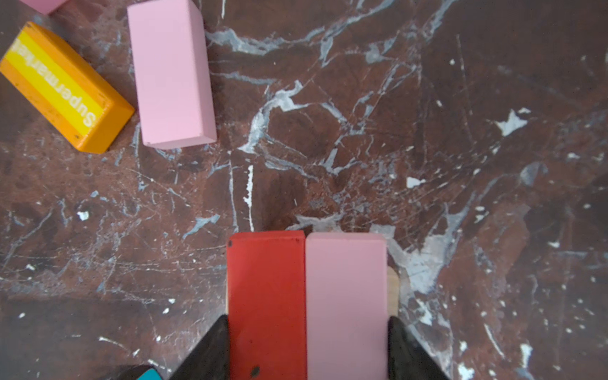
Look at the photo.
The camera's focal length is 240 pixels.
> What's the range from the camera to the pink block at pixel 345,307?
approximately 8.7 centimetres
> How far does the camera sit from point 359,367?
approximately 8.7 centimetres
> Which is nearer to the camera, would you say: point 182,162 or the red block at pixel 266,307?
the red block at pixel 266,307
